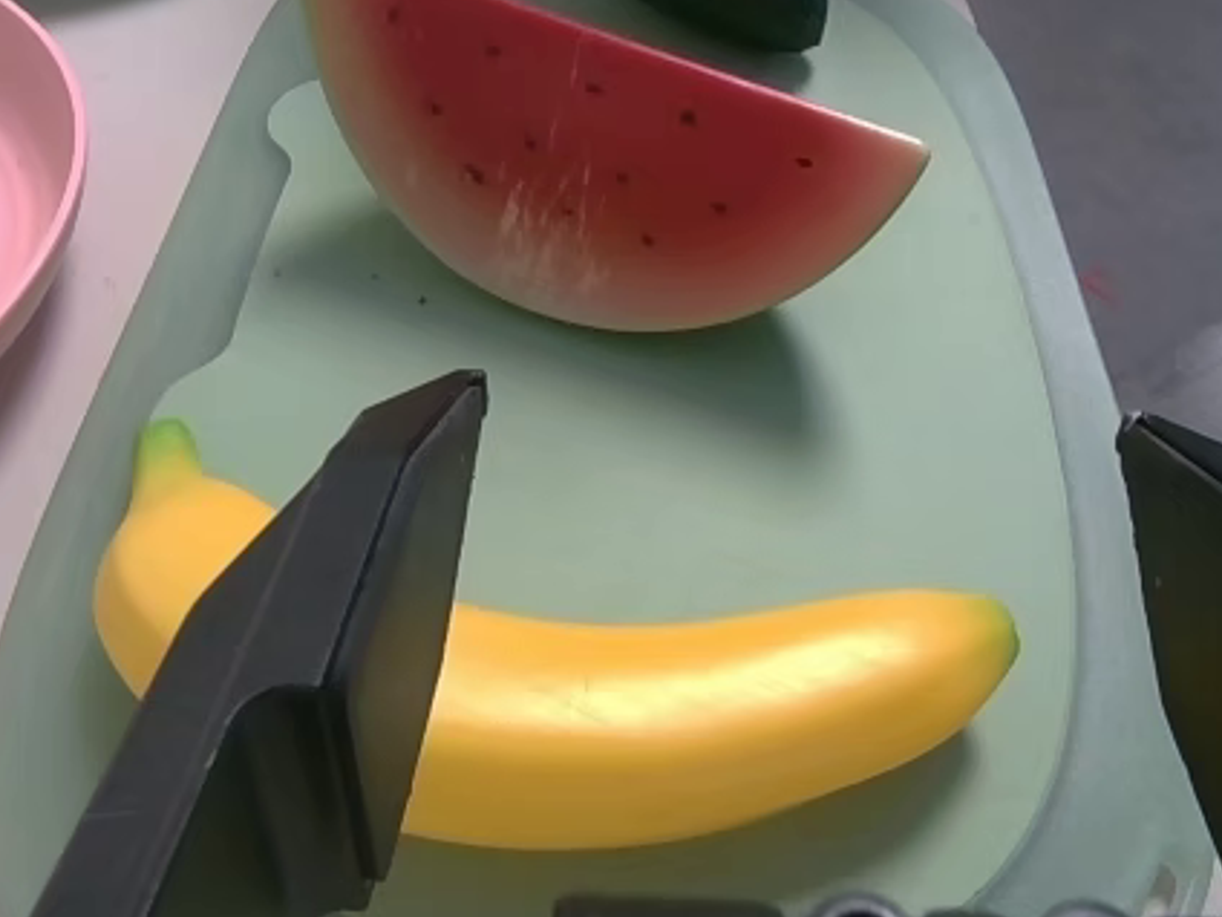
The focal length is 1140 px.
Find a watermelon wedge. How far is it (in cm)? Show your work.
Position in the image: (615, 183)
Edge pixels: (323, 82), (836, 265)
Span in the image = sqrt((836 - 323)**2 + (265 - 82)**2) = 545 px
Physical span ~ 11.6 cm
Depth = focal length * physical span / span in the image = 1140 * 11.6 / 545 = 24.3 cm
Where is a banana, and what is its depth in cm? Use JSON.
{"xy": [577, 736], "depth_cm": 17.3}
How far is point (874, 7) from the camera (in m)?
0.38
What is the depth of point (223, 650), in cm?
8.1
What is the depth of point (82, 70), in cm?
29.9
